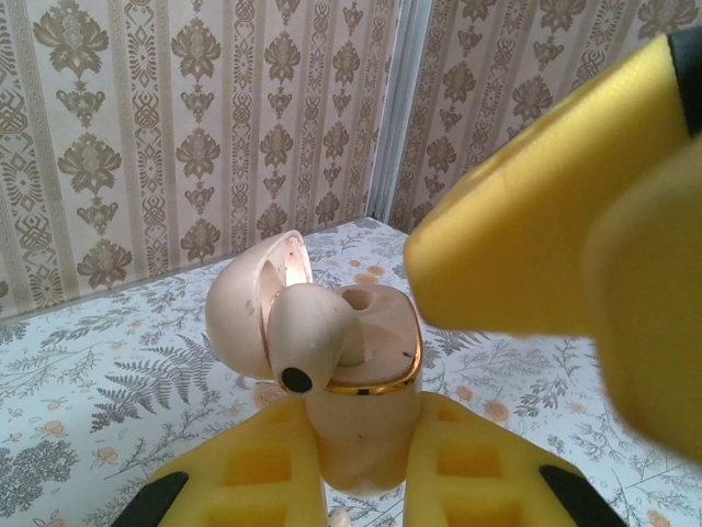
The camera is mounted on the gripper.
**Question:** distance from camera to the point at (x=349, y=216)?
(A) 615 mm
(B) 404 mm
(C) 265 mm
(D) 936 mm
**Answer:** D

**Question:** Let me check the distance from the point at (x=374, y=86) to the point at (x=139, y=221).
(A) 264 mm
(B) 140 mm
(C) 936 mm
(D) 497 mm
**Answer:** D

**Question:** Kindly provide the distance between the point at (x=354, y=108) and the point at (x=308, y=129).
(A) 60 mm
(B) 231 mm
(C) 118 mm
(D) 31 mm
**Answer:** C

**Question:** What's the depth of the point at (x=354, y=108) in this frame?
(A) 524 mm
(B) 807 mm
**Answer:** B

